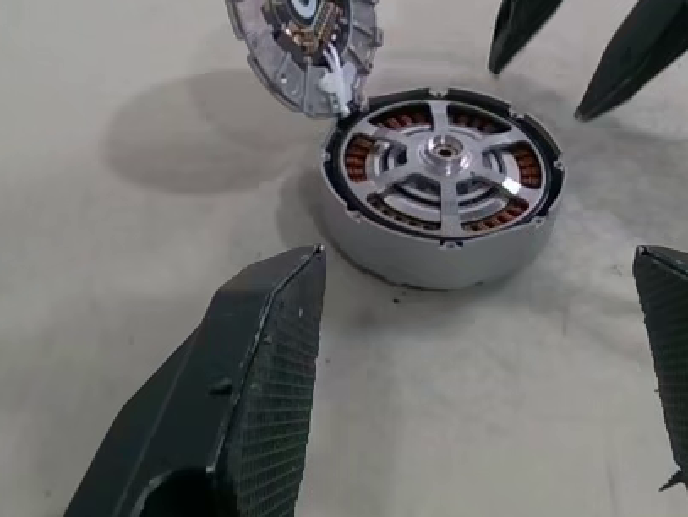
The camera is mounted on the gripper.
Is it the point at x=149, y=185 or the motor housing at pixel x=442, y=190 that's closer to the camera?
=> motor housing at pixel x=442, y=190
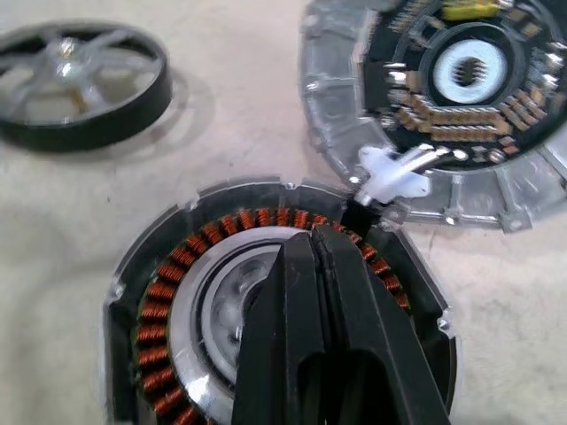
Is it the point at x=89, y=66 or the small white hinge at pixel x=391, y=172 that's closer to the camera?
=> small white hinge at pixel x=391, y=172
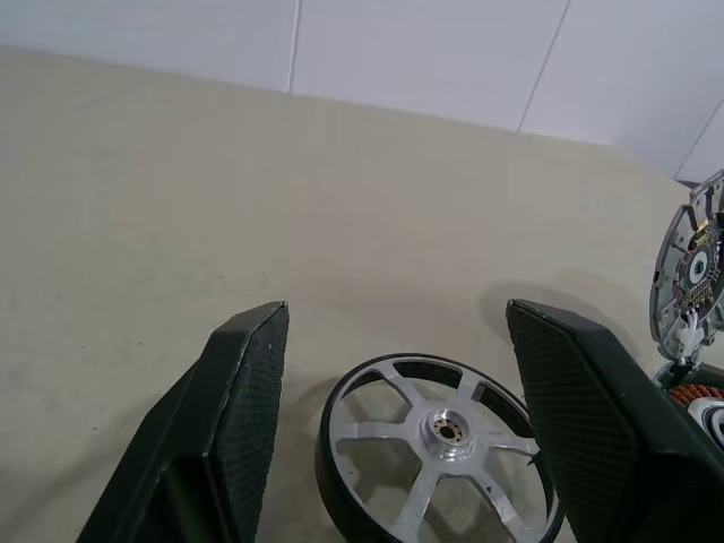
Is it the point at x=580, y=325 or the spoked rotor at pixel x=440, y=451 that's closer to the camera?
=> point at x=580, y=325
